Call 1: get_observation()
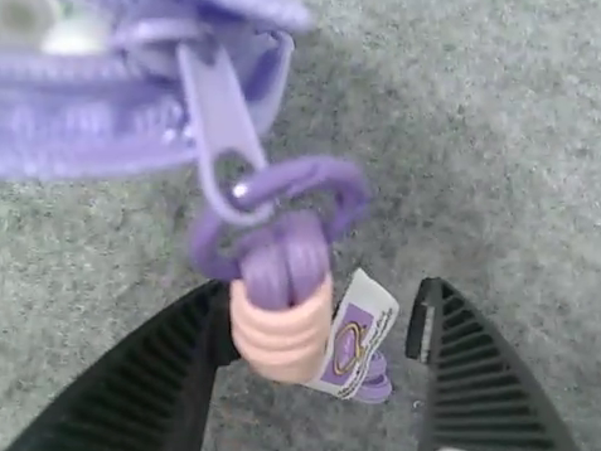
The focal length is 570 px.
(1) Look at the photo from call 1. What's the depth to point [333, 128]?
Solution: Approx. 226mm.
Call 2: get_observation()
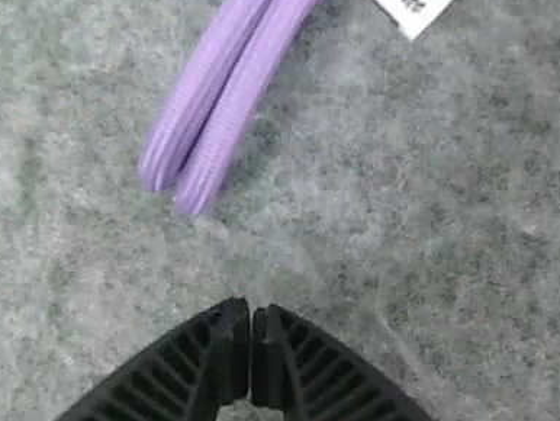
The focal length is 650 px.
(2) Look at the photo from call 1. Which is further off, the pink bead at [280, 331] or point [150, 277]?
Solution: Point [150, 277].
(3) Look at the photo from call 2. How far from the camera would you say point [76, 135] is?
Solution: Approx. 143mm.
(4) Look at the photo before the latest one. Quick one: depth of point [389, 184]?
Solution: Approx. 218mm.
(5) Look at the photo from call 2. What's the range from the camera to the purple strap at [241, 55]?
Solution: Approx. 141mm.
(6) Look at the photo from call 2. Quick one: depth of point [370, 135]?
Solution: Approx. 144mm.
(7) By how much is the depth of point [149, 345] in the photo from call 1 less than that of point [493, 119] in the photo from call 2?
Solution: 41mm.
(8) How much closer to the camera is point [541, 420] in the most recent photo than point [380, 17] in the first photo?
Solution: 105mm.
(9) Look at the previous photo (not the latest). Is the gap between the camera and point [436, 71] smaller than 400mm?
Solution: Yes.
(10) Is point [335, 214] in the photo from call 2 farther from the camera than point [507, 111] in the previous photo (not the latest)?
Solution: No.
